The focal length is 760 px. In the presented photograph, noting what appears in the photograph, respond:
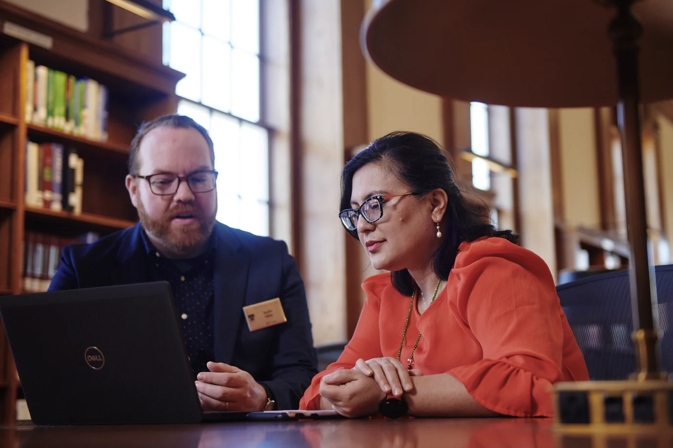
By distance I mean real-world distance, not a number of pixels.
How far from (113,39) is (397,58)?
338cm

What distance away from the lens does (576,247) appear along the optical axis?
8437mm

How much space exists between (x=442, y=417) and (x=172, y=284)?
4.06 ft

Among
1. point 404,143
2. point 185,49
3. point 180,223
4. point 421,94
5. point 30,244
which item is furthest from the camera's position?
point 421,94

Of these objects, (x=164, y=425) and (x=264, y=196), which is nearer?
(x=164, y=425)

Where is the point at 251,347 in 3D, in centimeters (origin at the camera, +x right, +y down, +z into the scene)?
(-25, 36, 222)

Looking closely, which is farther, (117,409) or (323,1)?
(323,1)

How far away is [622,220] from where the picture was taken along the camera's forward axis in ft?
34.2

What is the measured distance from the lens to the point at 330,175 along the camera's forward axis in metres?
5.35

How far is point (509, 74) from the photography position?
97 centimetres

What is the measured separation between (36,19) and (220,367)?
6.98 feet

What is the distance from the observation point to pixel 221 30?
5156mm

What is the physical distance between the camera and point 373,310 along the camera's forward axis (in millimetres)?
1965

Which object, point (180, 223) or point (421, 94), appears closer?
point (180, 223)

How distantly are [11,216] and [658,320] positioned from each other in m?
2.54

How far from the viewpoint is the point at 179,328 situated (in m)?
1.25

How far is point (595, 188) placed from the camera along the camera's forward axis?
9.67 metres

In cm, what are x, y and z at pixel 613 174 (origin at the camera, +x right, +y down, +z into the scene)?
(378, -67, 1040)

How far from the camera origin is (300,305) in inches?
93.2

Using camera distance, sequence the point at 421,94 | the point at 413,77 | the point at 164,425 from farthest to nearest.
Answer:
the point at 421,94, the point at 164,425, the point at 413,77

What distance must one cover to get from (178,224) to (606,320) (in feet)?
4.06

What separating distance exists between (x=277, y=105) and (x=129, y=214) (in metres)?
1.94

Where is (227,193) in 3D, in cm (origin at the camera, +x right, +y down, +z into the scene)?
(-71, -20, 499)
